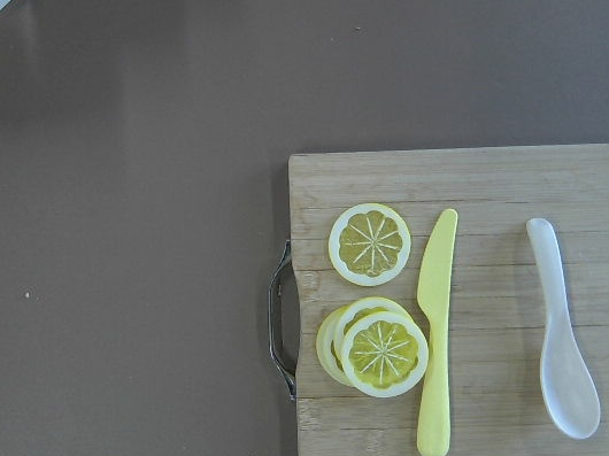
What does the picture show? A wooden board with a metal handle sits on a dark surface, holding lemon slices, a yellow knife and a white spoon.
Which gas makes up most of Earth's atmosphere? Nitrogen
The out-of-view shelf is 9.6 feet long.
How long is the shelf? The shelf is 9.6 feet long.
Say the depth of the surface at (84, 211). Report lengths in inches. 15.5 inches, roughly.
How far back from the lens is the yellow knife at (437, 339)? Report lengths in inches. Estimated at 14.8 inches.
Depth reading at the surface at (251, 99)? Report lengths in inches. Somewhere near 15.8 inches.
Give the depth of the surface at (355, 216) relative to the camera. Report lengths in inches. It's 15.0 inches away.
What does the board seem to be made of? Wood or bamboo
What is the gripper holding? Nothing visible
